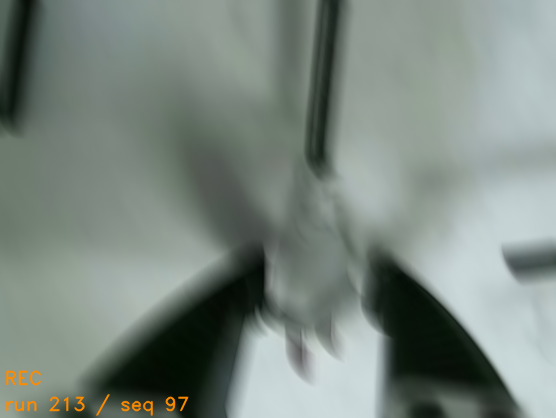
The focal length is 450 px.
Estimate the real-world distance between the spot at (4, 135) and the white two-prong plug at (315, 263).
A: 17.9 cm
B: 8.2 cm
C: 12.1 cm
B
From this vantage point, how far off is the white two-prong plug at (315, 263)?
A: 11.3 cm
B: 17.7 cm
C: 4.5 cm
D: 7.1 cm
A
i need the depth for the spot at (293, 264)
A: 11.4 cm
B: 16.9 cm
A
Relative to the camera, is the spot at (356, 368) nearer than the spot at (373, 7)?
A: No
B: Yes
A
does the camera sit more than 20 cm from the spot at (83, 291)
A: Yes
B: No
B
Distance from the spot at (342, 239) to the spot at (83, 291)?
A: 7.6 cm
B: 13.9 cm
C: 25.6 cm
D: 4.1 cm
A
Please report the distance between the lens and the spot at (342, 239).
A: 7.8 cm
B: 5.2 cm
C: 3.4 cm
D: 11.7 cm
D
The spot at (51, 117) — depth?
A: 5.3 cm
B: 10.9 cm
B
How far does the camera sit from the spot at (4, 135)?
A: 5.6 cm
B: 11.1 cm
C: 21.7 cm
B
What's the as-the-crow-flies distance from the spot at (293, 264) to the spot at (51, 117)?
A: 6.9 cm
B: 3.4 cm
A
